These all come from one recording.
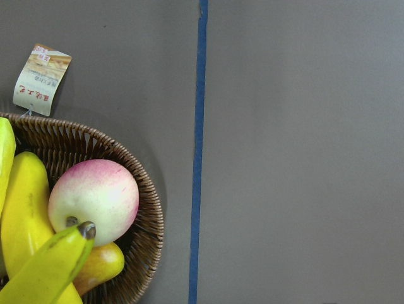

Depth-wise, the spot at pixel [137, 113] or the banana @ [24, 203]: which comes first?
The banana @ [24, 203] is closer.
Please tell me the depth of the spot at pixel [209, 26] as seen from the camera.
It's roughly 32.9 centimeters from the lens.
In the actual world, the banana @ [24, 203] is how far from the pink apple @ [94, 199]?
I get 6.5 centimeters.
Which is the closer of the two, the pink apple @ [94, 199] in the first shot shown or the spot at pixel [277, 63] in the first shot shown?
It looks like the pink apple @ [94, 199] in the first shot shown is nearer.
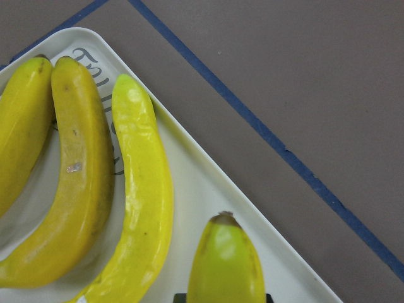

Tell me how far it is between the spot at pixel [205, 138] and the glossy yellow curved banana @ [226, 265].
~14.3 centimeters
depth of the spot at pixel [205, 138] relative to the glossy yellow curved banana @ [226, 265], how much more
I'd say 12.8 centimeters.
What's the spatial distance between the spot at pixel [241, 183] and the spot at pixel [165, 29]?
approx 16.8 centimeters
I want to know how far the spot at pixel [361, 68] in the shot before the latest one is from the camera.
Looks like 33.8 centimeters.
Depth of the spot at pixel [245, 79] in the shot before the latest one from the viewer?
Somewhere near 33.4 centimeters.
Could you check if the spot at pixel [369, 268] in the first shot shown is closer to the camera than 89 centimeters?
yep
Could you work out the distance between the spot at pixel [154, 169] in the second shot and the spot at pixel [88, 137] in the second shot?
I'd say 5.8 centimeters.
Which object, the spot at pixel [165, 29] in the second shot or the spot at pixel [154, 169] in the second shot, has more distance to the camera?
The spot at pixel [165, 29] in the second shot is the more distant one.
